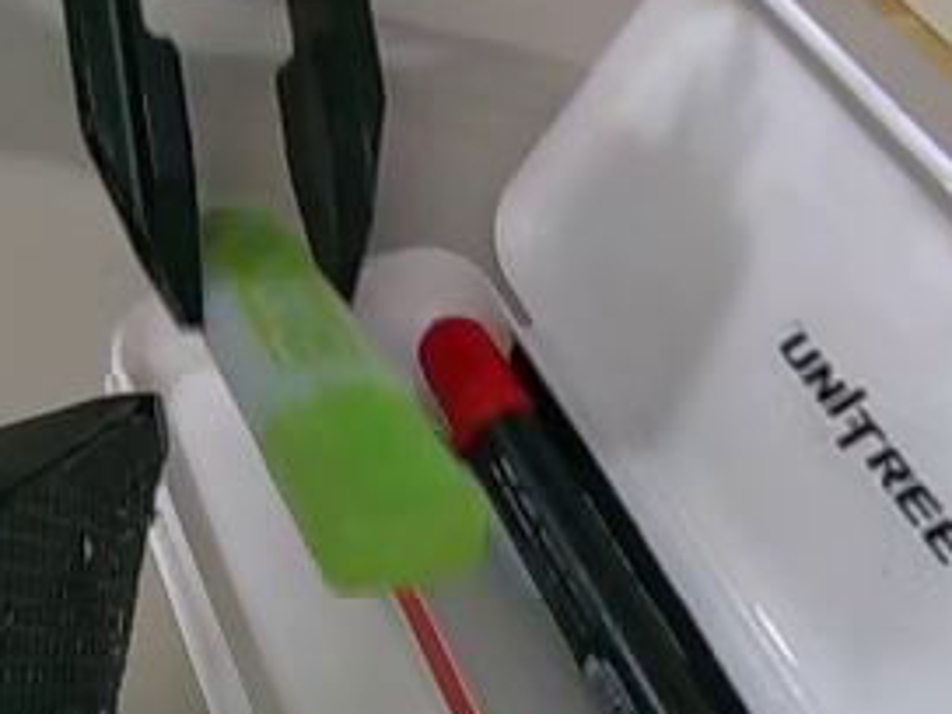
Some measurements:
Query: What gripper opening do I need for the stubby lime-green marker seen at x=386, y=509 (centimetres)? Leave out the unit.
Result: 2.5
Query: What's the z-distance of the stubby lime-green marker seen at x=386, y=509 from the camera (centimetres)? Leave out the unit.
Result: 21.7
